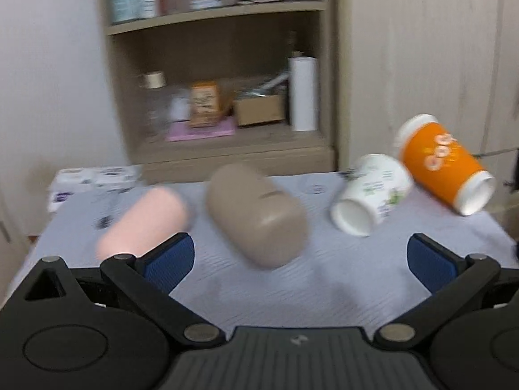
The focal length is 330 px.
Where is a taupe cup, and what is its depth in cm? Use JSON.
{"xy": [260, 220], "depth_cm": 28.8}
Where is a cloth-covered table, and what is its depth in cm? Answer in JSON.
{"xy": [338, 285], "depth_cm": 29.7}
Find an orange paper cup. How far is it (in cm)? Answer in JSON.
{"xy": [443, 162], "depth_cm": 38.6}
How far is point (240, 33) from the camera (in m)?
0.900
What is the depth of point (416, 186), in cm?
44.1
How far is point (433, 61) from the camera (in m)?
0.656
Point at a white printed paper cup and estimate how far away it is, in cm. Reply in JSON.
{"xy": [371, 193], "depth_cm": 34.2}
